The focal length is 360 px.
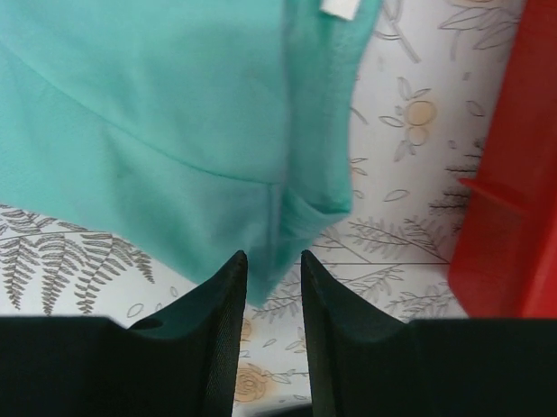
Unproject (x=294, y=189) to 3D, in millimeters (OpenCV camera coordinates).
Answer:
(7, -9, 165)

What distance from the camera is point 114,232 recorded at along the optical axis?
174mm

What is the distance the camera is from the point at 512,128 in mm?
133

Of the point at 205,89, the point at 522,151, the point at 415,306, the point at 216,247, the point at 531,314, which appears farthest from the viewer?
the point at 415,306

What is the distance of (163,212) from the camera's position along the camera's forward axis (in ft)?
0.534

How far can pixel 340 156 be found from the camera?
16.3 cm

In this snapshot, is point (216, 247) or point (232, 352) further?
point (216, 247)

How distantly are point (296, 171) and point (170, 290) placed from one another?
0.309 ft

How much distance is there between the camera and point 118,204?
0.531ft

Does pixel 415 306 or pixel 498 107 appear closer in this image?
pixel 498 107

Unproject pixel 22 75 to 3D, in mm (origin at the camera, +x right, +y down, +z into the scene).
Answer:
(-106, -56, 146)

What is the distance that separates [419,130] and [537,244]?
79 mm

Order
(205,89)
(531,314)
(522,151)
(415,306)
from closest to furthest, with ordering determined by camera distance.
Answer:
(531,314) → (522,151) → (205,89) → (415,306)

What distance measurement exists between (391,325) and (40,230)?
0.182 metres

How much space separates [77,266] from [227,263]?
0.107 m

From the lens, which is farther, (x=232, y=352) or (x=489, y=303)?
(x=489, y=303)

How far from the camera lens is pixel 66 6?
136 millimetres

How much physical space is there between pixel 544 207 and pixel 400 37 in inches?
3.61

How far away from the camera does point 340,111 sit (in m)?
0.157

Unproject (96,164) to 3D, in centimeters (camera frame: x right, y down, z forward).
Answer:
(-8.1, -2.0, 15.6)

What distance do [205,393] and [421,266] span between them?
146 mm

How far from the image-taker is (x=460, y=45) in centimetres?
15.0

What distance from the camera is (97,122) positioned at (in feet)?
0.495
